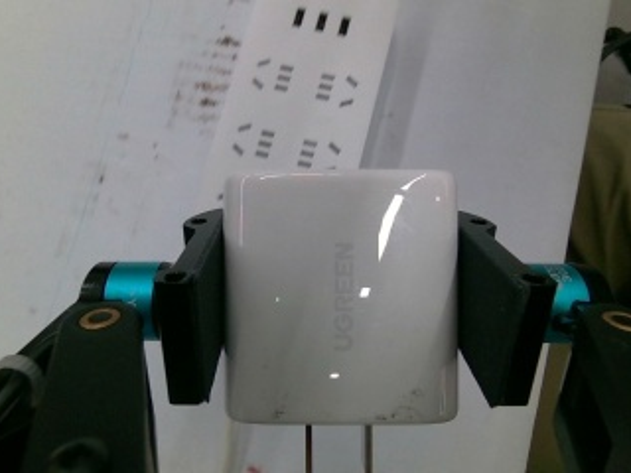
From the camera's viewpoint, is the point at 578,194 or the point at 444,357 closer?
the point at 444,357

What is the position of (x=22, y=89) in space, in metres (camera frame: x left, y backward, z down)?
(0.203, -0.283, -0.102)

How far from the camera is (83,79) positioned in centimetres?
28.5

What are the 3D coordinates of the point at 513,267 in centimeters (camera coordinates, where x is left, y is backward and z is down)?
(-3.5, -7.7, 0.5)

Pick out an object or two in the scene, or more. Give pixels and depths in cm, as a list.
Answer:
- white UGREEN charger (338, 292): 8.6 cm

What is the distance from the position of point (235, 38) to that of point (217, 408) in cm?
24.0

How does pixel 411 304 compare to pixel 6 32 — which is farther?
pixel 6 32

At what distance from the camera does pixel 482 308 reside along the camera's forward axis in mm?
83

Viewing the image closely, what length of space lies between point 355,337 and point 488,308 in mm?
26

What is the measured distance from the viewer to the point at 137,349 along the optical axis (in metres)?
0.063

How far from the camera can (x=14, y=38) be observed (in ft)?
0.953

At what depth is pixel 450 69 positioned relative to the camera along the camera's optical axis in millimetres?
284

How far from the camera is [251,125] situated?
0.810ft

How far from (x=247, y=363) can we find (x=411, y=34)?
0.888 feet

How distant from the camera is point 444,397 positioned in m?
0.089

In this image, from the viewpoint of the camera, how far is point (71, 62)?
0.287 metres

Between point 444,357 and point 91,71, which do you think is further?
point 91,71

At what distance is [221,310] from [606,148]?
0.413m
